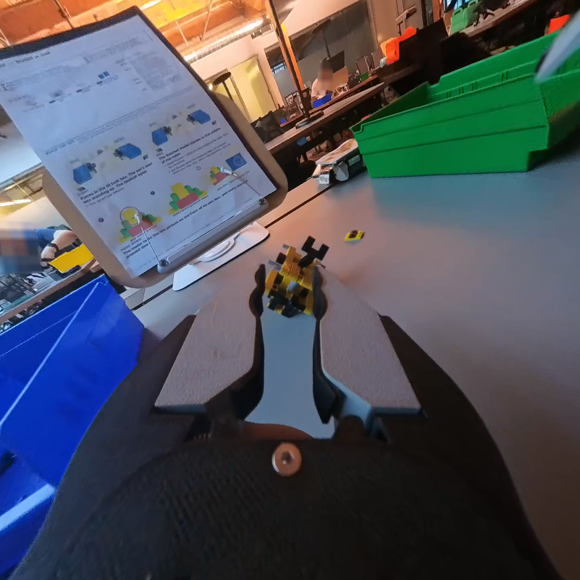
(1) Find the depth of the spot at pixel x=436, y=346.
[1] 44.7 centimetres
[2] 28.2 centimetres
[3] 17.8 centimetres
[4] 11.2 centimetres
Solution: [3]
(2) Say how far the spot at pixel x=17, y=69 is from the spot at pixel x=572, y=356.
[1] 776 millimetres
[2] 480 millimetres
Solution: [1]
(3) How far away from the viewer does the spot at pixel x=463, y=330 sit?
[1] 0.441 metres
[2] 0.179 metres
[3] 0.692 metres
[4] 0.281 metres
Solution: [2]
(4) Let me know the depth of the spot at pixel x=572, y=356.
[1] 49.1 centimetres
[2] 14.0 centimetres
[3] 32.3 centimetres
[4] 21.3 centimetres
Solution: [2]
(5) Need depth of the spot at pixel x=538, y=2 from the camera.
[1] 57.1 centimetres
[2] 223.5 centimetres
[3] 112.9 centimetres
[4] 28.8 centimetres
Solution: [2]
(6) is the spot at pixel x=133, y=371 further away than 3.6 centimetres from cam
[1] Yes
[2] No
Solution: [1]
